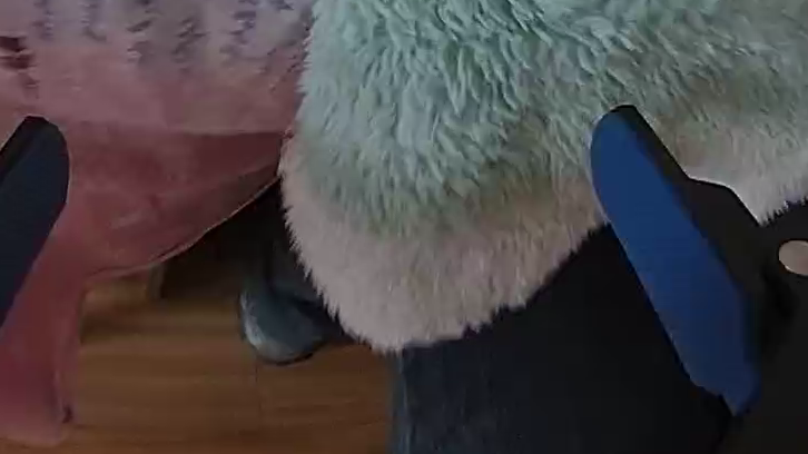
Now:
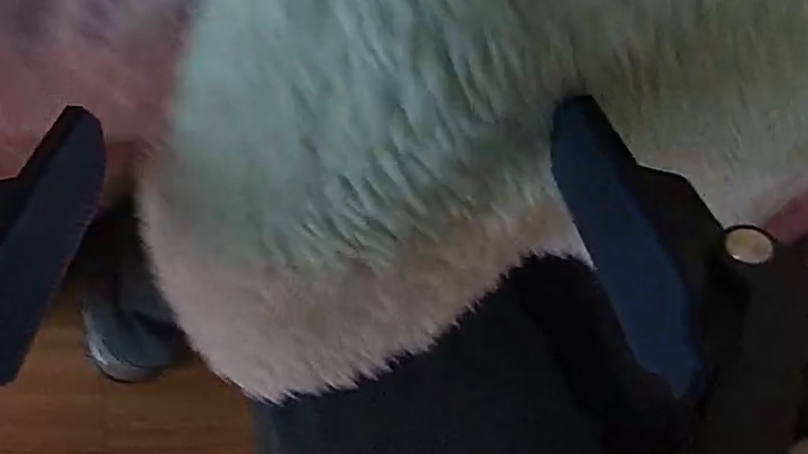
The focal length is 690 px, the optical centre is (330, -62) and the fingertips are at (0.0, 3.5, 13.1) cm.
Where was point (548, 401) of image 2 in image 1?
[639, 350]
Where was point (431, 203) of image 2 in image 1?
[490, 173]
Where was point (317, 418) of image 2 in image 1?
[441, 371]
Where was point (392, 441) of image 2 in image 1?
[504, 385]
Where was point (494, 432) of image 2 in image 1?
[590, 378]
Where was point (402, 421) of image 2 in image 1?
[513, 367]
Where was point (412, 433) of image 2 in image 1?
[522, 378]
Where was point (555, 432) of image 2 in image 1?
[644, 378]
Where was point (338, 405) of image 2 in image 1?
[456, 356]
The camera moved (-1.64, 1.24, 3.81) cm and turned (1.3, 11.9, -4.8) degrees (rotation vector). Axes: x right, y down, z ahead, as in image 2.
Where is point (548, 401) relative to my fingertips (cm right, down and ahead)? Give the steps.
Match in image 1: (639, 350)
Lens distortion: too large to triangulate
Depth ~ 19.6 cm
Right of the camera ~ 7.7 cm
Down from the camera ~ 16.5 cm
From the fingertips = (right, down, depth) - fingertips = (7.7, 16.5, 19.6) - (0.0, 3.5, 13.1) = (7.7, 13.0, 6.5) cm
Is that point where the fingertips would close? no
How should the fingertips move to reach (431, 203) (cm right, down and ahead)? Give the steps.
Match in image 1: (490, 173)
Lens distortion: large, but it mostly cancels out here
With the camera's turn undone = (490, 173) rotated by (-1.3, -11.9, 4.8) degrees = (324, 191)
Disparity in x = 324 - 431 = -107 px
Pixels from centre = 324 - 330 = -6 px
Depth = (focal length * move right - pixels from centre * move ahead) / disparity = (690 * (-1.64) - (-6) * 3.81) / (-107) = (-1131.6 - (-22.86)) / (-107) = -1108.74 / (-107) = 10.4 cm
Right of the camera ~ 1.6 cm
Down from the camera ~ 4.3 cm
From the fingertips = (right, down, depth) - fingertips = (1.6, 4.3, 10.4) - (0.0, 3.5, 13.1) = (1.6, 0.8, -2.7) cm
Is that point where the fingertips would close? maybe
